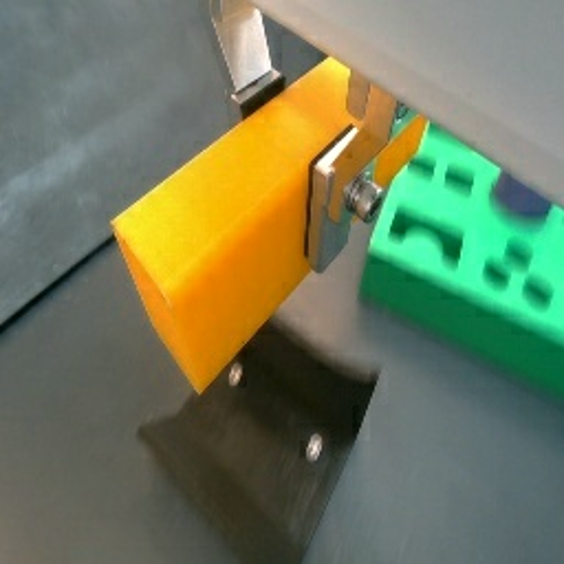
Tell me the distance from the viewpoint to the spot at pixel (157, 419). 271 millimeters
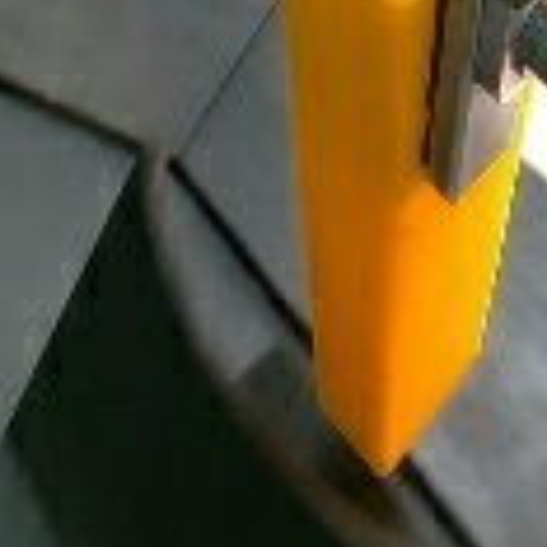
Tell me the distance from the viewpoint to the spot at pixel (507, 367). 413 millimeters
